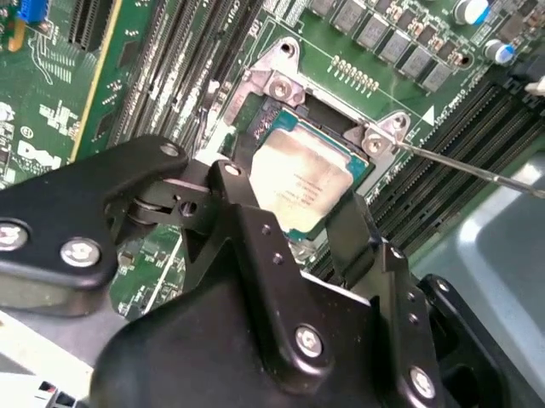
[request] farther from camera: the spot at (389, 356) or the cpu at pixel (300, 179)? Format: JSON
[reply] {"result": "cpu at pixel (300, 179)"}
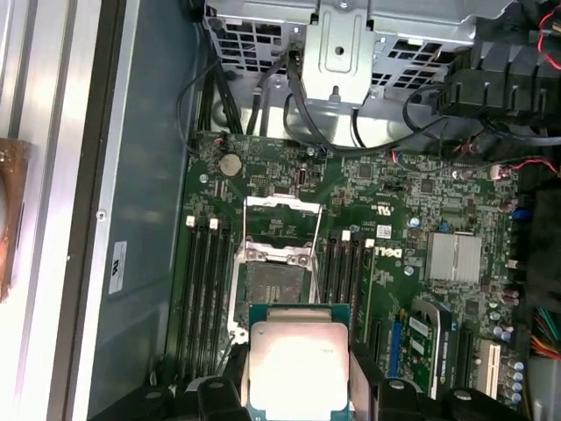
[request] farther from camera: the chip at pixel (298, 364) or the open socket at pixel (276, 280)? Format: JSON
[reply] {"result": "open socket"}
